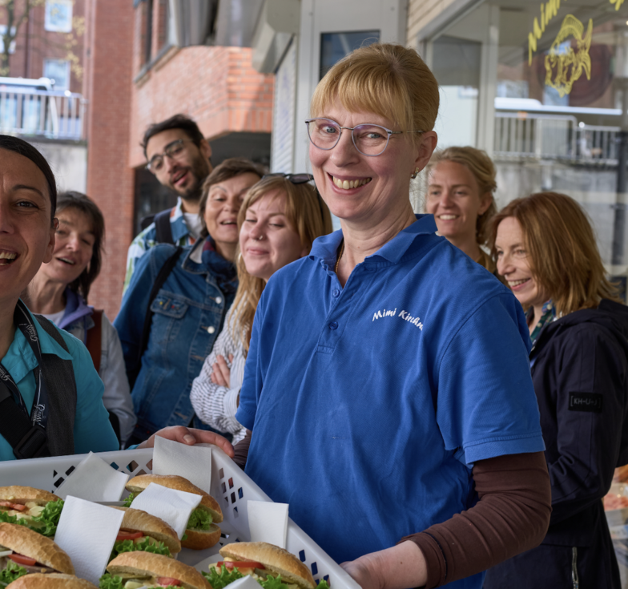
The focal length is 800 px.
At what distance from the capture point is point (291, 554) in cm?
160

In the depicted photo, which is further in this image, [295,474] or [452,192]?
[452,192]

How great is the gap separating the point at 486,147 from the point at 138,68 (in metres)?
16.7

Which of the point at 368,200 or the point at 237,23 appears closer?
the point at 368,200

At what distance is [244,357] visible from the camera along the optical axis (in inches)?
134

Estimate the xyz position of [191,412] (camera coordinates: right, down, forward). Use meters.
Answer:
(-0.61, 0.59, 3.94)

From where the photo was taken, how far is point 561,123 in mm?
5761

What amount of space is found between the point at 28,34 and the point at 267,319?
112ft

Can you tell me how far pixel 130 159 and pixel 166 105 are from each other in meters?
3.98

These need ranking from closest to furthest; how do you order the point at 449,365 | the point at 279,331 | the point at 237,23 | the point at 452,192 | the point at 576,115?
the point at 449,365 → the point at 279,331 → the point at 452,192 → the point at 576,115 → the point at 237,23

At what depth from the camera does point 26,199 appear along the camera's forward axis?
221 centimetres

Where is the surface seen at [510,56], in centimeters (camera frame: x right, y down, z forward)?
(142, -172, 584)

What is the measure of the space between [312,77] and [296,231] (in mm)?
5247

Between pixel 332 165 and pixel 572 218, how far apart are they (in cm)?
176

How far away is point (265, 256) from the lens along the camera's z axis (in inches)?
134

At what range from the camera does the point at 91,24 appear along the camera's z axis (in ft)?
74.8

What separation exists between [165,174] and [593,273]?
123 inches

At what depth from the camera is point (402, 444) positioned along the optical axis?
5.54ft

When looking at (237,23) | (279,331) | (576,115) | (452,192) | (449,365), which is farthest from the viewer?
(237,23)

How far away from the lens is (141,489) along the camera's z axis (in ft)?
6.71

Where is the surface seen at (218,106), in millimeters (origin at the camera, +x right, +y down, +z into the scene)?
(-1652, -3243, 13798)

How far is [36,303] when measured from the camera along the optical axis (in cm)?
394

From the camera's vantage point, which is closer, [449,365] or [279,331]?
[449,365]
